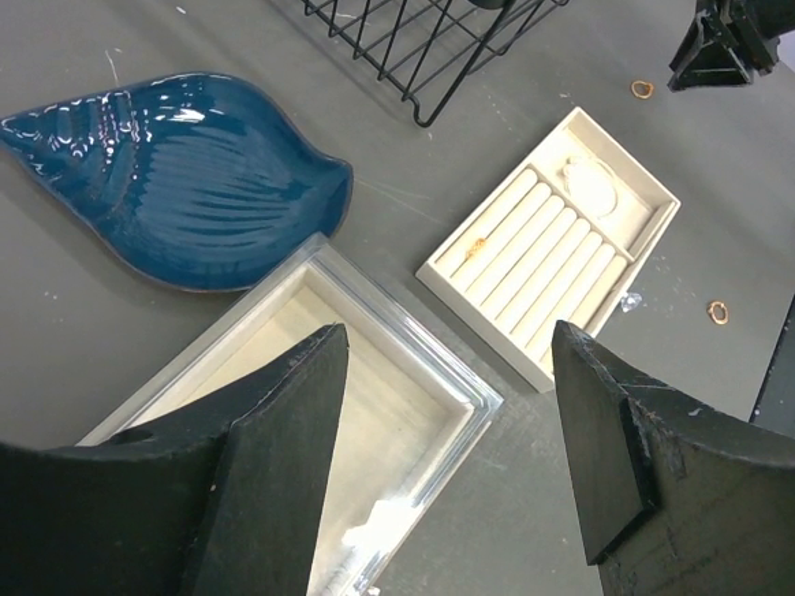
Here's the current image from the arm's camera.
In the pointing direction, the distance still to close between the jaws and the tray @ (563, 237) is 23cm.
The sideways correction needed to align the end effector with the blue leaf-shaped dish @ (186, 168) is 18cm to the left.
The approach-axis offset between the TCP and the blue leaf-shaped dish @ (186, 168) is 20cm.
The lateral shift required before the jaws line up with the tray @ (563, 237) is 10cm to the right.
